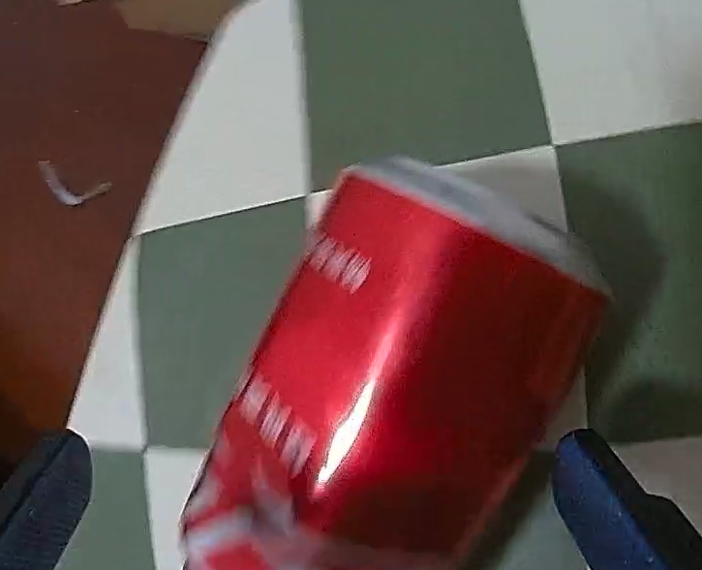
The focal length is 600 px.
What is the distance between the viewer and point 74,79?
910 millimetres

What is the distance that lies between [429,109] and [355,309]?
79mm

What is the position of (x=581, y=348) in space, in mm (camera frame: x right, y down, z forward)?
(43, 12, 106)

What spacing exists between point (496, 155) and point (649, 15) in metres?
0.057

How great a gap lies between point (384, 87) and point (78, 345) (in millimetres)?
803

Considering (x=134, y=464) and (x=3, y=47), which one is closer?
(x=134, y=464)

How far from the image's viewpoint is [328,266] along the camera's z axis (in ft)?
0.353

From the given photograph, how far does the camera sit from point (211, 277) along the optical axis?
18.3cm

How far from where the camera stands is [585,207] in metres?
0.136

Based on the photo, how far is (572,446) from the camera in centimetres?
10.5

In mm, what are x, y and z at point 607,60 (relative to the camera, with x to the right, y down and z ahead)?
(66, -56, 134)

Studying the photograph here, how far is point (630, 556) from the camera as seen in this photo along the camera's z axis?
0.258 ft

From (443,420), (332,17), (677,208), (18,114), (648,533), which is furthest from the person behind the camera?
(18,114)

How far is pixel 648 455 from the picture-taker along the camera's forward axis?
124 millimetres

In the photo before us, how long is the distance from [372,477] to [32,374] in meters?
0.954

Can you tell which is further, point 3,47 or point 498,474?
point 3,47

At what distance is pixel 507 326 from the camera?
9.7cm

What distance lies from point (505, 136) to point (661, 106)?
0.137 ft

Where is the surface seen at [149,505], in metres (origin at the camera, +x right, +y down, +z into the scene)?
(-0.069, 0.077, 0.187)

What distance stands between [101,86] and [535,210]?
0.908 metres

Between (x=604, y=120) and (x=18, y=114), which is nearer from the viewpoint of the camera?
(x=604, y=120)

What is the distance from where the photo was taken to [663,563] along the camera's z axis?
0.228 ft

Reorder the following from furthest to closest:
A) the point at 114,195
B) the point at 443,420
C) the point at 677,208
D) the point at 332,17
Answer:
the point at 114,195, the point at 332,17, the point at 677,208, the point at 443,420
